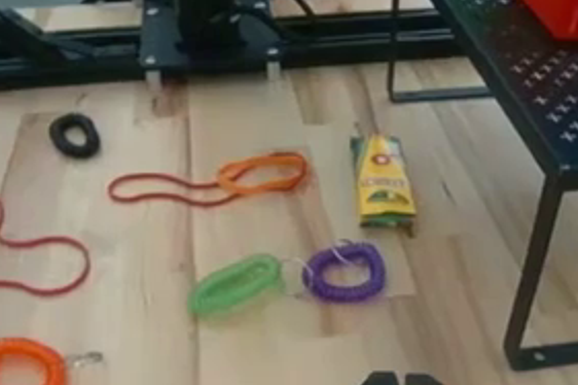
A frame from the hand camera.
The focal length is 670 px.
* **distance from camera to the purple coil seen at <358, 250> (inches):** 17
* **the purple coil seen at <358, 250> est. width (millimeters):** 49
